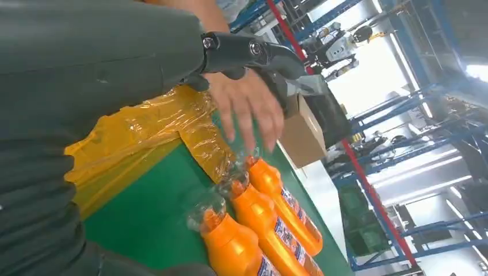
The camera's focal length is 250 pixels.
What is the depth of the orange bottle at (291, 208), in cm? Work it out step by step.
Actual size ≈ 25.9 cm
Edges: (249, 157), (322, 247)
Apparent size = sqrt((322 - 249)^2 + (247 - 157)^2) = 116 px
Depth = focal length * actual size / apparent size = 250 * 25.9 / 116 = 55.8 cm
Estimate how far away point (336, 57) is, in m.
2.791
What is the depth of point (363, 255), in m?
1.978
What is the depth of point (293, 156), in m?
0.896
